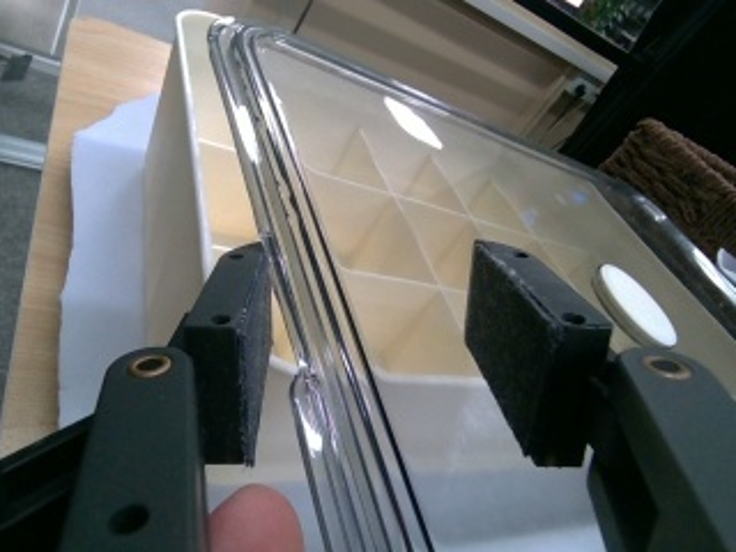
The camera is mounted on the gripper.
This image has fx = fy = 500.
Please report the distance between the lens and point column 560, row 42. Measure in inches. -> ~65.9 inches
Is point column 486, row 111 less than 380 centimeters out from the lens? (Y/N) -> Y
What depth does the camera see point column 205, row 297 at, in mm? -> ~82 millimeters
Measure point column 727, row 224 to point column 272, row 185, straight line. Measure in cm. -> ~35.4 centimeters
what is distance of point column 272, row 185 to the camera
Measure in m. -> ~0.131 meters
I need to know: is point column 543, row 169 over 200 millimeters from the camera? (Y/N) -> Y
